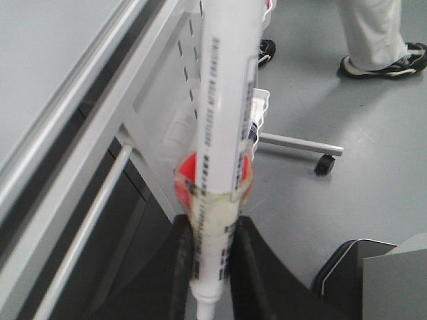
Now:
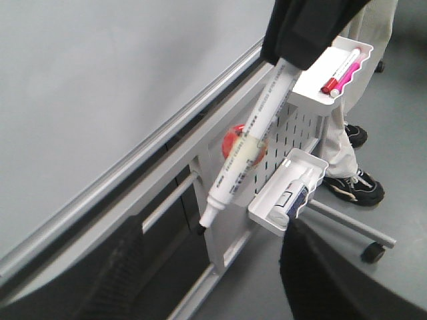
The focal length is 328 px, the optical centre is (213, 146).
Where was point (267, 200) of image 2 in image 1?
hidden
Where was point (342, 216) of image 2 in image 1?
[290, 139]
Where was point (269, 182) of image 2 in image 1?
hidden
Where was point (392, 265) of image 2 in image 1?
[344, 170]
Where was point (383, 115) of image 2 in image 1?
[303, 30]
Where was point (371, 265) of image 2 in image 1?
[326, 176]
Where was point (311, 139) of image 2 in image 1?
hidden
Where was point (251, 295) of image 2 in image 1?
hidden
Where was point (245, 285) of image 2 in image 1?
hidden
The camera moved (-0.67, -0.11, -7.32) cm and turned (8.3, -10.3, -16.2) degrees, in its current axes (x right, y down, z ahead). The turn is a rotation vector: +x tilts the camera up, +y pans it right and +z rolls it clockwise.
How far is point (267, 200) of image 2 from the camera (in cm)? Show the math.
In image 1: hidden, so can't triangulate
Estimated depth: about 65.1 cm
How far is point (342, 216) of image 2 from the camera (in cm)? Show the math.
In image 1: (290, 139)
Lens distortion: small
With the camera's turn undone = (290, 139) rotated by (-8.3, 10.3, 16.2) degrees = (348, 219)
Disparity in x = 348 - 342 = 6 px, too small to triangulate
Estimated depth: about 106.4 cm
